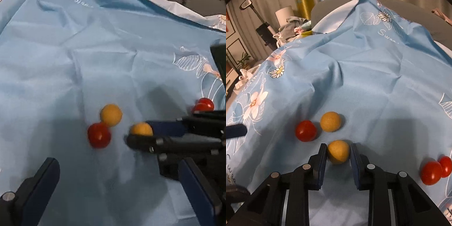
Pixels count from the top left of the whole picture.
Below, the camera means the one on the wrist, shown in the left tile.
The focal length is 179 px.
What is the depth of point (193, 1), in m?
0.54
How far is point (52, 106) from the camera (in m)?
0.18
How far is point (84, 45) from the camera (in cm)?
25.1
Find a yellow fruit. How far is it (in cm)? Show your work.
Location: (142, 129)
Edges: (131, 127), (152, 129)
Span in the image = √((152 − 131)² + (129 − 127)²) = 21 px
Physical span ≈ 2.5 cm
Depth = focal length × physical span ÷ span in the image = 179 × 2.5 ÷ 21 = 21.3 cm
